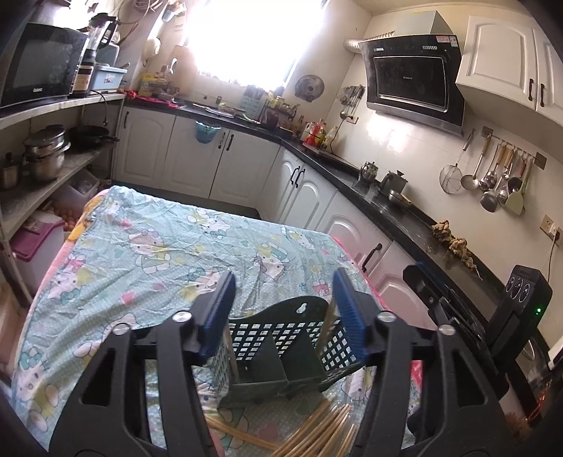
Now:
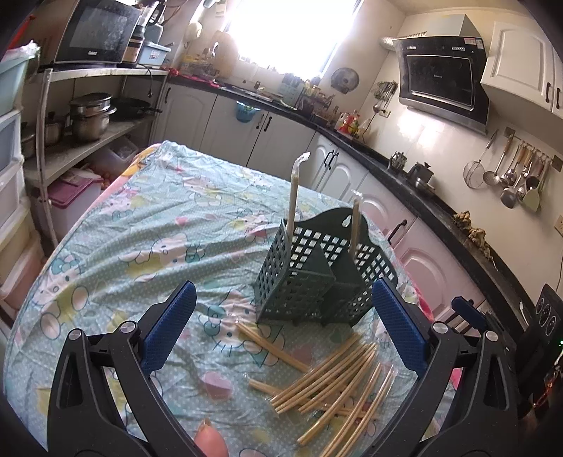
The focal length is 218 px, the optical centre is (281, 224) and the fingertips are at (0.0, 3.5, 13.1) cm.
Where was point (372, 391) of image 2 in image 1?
[345, 452]
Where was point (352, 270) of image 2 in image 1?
[310, 355]
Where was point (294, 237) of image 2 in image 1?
[240, 332]
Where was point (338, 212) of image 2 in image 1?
[291, 303]
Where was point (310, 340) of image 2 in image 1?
[275, 418]
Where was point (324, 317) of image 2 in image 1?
[288, 393]
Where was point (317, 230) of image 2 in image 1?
[266, 322]
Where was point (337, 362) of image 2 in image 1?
[306, 434]
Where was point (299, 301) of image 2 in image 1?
[255, 393]
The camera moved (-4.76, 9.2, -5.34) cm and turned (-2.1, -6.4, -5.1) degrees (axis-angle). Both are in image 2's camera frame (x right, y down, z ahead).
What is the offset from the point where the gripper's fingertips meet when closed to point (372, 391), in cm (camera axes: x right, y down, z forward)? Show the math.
Match in image 1: (345, 452)
Lens distortion: too large to triangulate
Depth ≈ 22.2 cm
Right of the camera ≈ 13.2 cm
Down from the camera ≈ 24.1 cm
Offset = (right, down, depth) − fingertips = (13.2, 24.1, 22.2) − (0.0, 3.5, 13.1) = (13.2, 20.6, 9.1) cm
If I closed now, would that point be between the fingertips? no
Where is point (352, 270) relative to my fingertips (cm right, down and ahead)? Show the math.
Match in image 1: (310, 355)
Lens distortion: too large to triangulate
Depth ≈ 27.8 cm
Right of the camera ≈ 9.6 cm
Down from the camera ≈ 6.2 cm
Offset = (right, down, depth) − fingertips = (9.6, 6.2, 27.8) − (0.0, 3.5, 13.1) = (9.6, 2.7, 14.7) cm
If I closed now, would that point be between the fingertips? no
